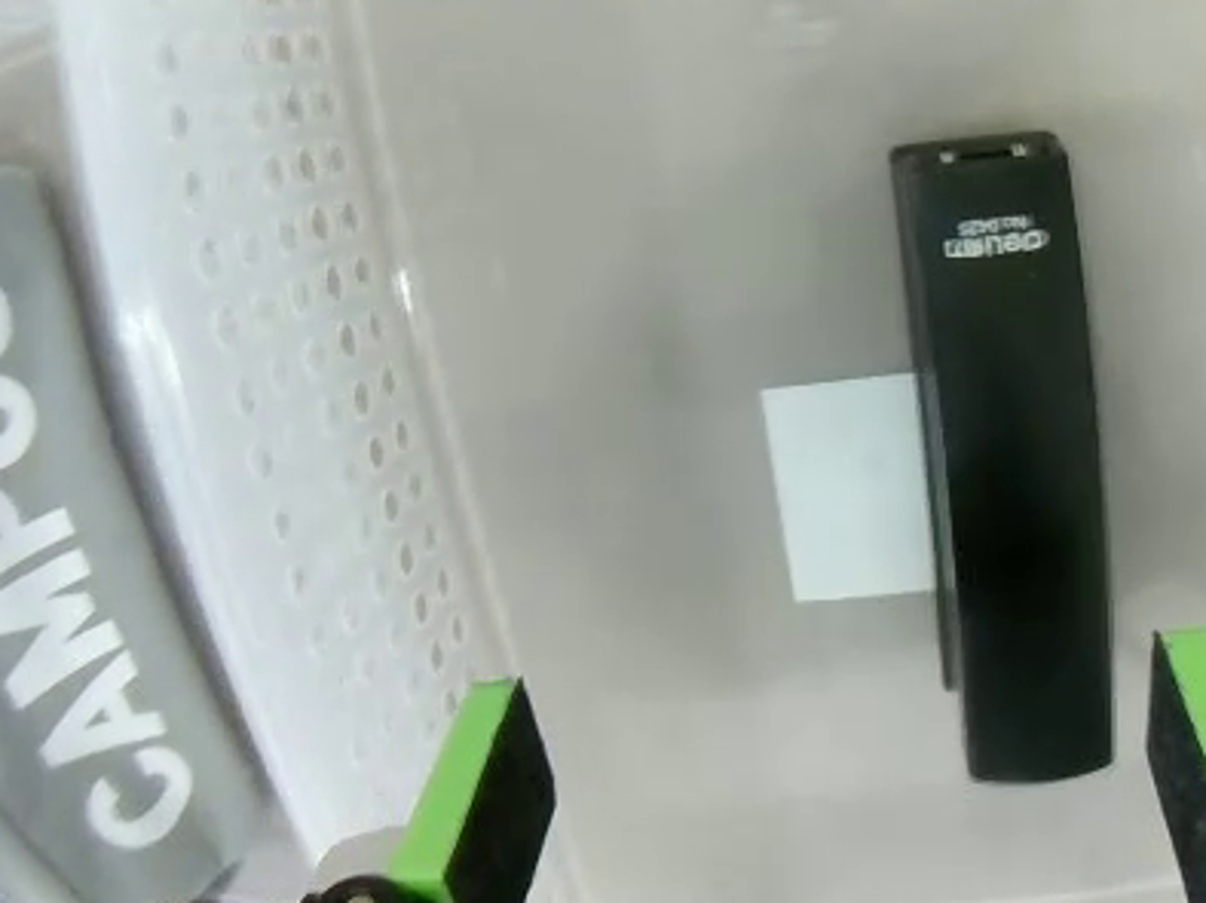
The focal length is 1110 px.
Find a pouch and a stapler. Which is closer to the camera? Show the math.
Pouch: at (10, 543), depth ≈ 22.1 cm
Stapler: at (999, 451), depth ≈ 18.0 cm
Comparison: 18.0 < 22.1
Closer to the camera: stapler
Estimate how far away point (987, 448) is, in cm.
18.1
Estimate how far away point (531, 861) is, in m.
0.127
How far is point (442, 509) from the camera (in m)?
0.243
